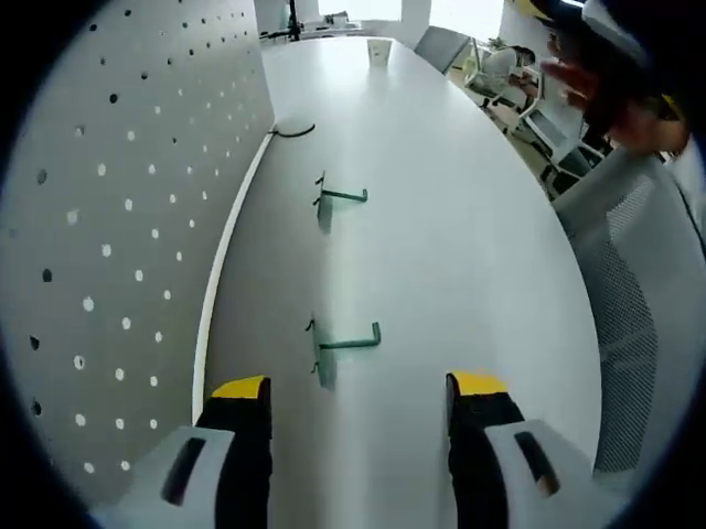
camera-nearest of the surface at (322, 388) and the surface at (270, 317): The surface at (322, 388).
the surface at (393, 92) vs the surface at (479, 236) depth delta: 6.1 inches.
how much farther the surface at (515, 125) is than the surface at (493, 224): 60.3 inches.
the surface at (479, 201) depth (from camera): 8.0 inches.
